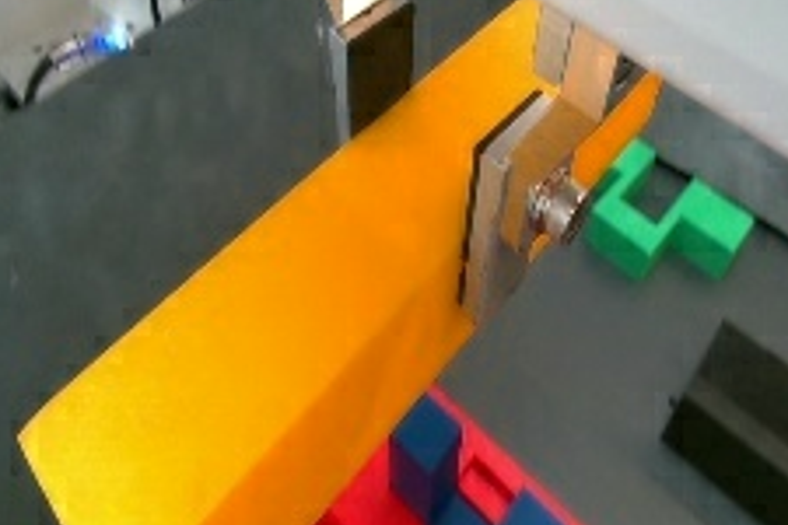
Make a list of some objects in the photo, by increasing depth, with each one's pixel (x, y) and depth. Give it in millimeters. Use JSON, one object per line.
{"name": "blue block", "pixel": [425, 446], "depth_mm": 305}
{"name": "green block", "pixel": [702, 225], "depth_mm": 496}

